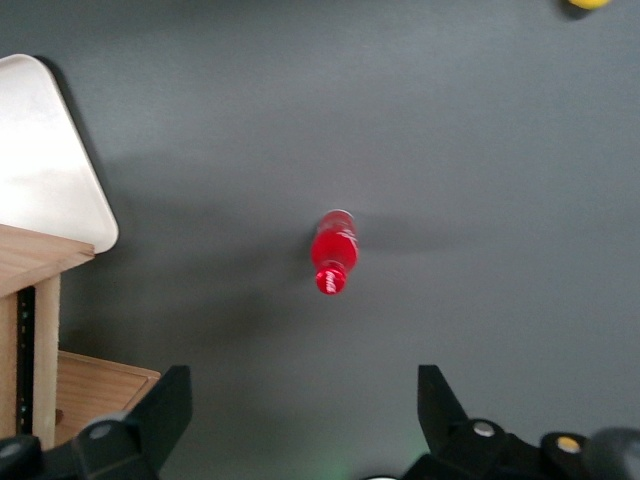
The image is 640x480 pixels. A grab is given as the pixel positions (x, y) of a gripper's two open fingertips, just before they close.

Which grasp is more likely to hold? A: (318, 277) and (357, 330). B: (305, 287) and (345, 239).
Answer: B

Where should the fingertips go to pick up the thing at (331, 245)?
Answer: [[307, 260], [360, 265]]

